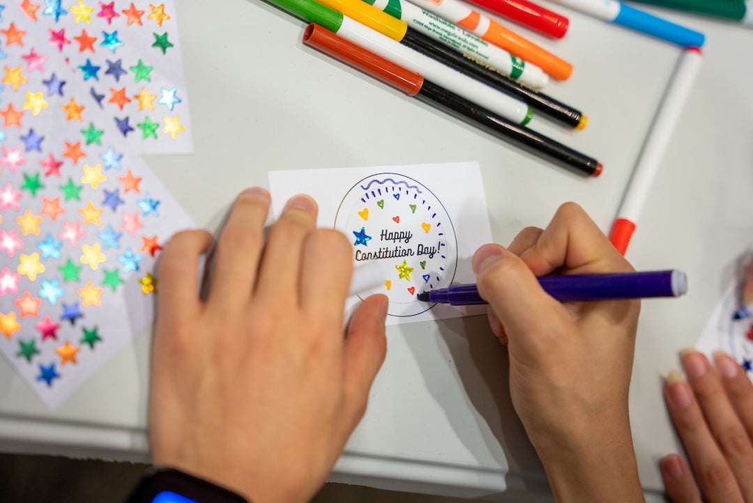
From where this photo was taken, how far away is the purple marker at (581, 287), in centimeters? 36.2 centimeters
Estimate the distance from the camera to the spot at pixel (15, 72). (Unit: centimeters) 37.5 centimeters
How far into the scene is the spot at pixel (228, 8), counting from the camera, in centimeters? 41.3 centimeters
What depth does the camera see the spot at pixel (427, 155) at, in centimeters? 43.4 centimeters
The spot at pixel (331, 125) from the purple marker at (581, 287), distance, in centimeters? 16.2 centimeters
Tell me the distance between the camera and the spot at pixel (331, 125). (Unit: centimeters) 41.8 centimeters
